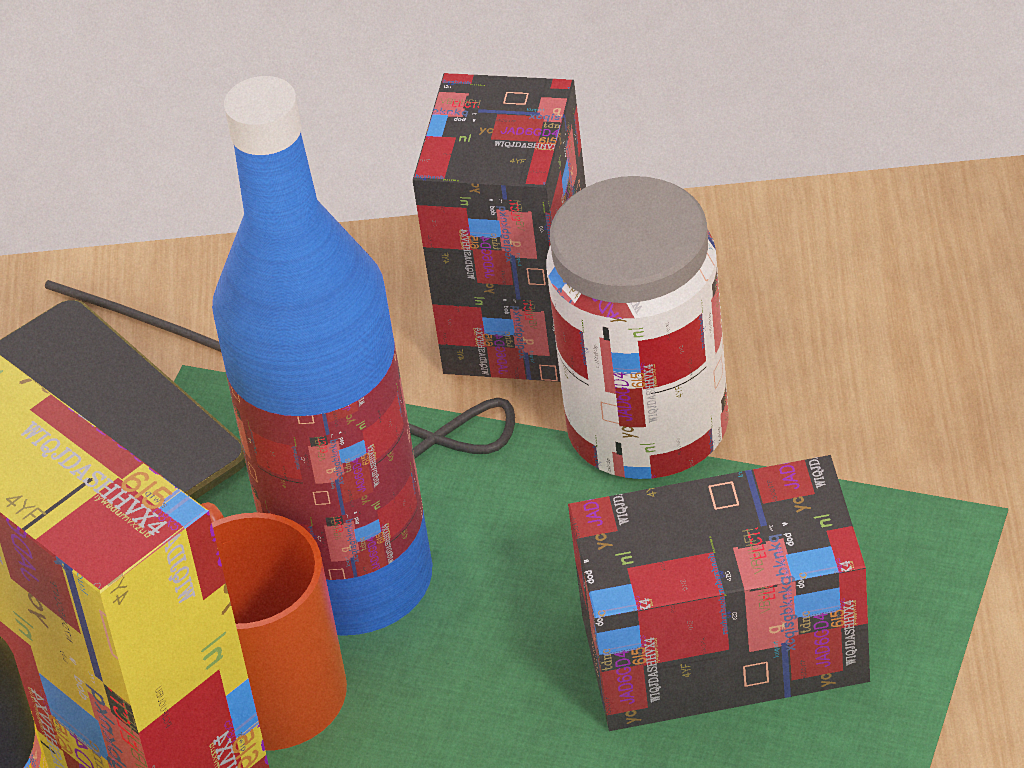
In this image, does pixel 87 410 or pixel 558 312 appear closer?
pixel 558 312

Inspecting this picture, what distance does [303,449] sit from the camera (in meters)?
1.59

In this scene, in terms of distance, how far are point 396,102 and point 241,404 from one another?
54.92 inches

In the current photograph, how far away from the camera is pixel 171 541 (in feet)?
4.78

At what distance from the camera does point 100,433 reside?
149.9 cm

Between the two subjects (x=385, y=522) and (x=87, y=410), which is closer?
(x=385, y=522)

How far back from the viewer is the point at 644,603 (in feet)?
5.17

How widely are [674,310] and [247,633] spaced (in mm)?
248

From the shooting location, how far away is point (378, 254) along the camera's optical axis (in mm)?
1862

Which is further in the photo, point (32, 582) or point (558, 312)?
point (558, 312)

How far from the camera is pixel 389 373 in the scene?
5.231 feet

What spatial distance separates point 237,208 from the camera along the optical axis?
2898 mm

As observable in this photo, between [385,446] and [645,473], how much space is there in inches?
6.48

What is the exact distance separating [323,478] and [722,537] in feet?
0.59

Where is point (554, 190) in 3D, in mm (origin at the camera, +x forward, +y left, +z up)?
(1709, -20, 92)

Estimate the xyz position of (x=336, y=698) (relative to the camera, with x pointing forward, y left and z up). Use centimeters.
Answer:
(164.8, 8.0, -14.3)

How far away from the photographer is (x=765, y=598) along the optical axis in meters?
1.58

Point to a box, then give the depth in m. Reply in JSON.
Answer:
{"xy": [496, 218], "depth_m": 1.710}
